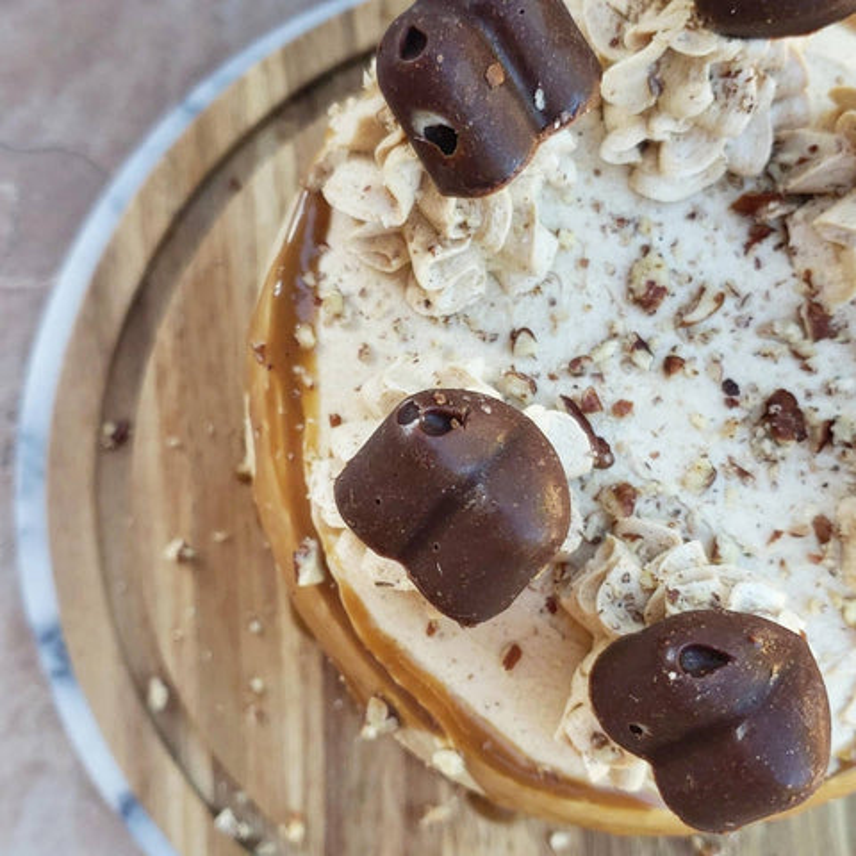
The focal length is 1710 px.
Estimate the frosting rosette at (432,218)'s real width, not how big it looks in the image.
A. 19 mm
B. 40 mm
B.

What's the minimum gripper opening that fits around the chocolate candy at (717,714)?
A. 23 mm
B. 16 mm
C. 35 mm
C.

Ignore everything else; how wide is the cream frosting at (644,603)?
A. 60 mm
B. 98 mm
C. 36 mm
C.

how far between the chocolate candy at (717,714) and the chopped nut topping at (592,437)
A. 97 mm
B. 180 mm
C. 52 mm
C.

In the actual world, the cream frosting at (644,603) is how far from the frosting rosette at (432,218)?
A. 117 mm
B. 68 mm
B.

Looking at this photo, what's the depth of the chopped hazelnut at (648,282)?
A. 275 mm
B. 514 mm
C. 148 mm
A.

